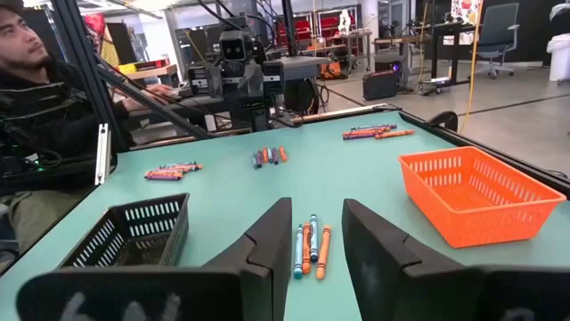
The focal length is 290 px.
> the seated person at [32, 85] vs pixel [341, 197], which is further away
Probably the seated person at [32, 85].
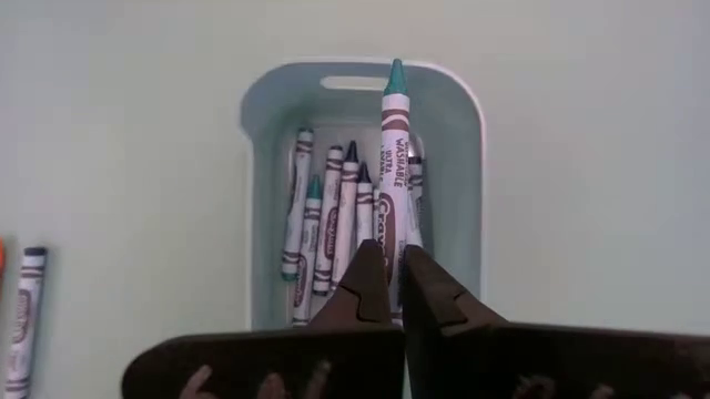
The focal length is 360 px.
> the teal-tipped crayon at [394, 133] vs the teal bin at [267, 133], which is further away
Probably the teal bin.
